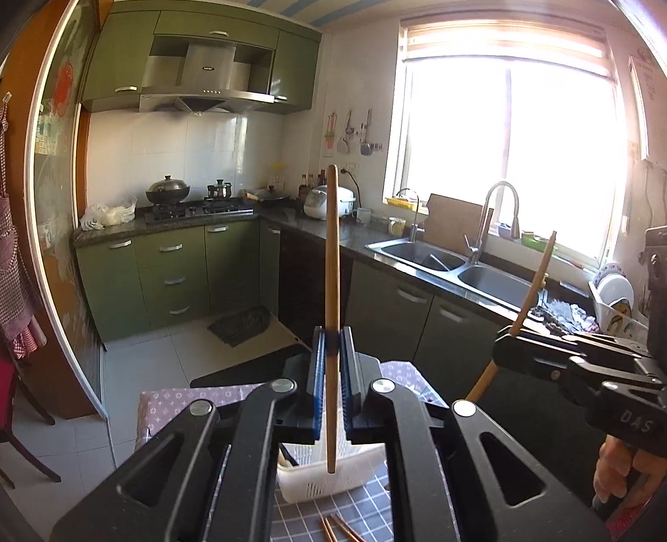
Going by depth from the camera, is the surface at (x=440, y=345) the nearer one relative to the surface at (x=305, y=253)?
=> Yes.
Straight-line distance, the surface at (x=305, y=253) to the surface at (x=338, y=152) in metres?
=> Roughly 0.91 m.
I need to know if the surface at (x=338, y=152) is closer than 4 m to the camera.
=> Yes.
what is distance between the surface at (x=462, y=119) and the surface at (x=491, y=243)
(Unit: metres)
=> Roughly 0.74 m.
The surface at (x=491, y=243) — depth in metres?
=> Roughly 1.17 m.
